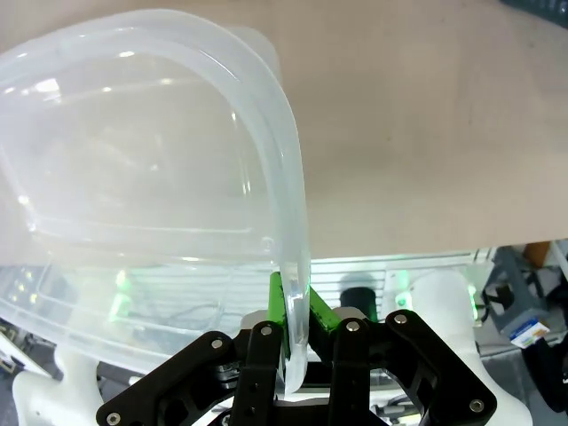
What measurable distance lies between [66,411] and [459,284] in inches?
33.73

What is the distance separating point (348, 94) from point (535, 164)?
0.232 metres

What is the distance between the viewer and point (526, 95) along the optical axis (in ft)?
0.768

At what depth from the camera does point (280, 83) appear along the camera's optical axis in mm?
262

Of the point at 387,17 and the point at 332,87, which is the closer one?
the point at 387,17

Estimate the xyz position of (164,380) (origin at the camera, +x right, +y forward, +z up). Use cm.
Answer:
(-3.6, 8.3, -4.8)

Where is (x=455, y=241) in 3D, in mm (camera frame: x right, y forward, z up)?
(213, 362, -28)

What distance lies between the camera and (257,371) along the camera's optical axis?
0.086 metres

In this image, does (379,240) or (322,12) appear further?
(379,240)

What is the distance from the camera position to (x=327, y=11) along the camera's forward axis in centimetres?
21.8

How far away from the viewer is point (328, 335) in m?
0.109

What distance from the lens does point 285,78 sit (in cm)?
25.9

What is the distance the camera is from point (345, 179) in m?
0.321

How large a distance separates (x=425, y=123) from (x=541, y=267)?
72.75 inches

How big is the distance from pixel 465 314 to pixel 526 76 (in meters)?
0.459

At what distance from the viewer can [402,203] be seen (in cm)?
33.3

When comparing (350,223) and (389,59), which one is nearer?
(389,59)

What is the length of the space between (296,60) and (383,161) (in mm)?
129

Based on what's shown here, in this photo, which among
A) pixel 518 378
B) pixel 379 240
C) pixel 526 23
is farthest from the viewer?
pixel 518 378

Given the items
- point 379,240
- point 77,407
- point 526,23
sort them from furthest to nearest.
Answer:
point 77,407 → point 379,240 → point 526,23

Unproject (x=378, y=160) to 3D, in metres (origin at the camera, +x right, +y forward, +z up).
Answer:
(0.092, 0.302, 0.058)

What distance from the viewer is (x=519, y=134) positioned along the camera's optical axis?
0.262 meters

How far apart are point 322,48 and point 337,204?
16.4 cm
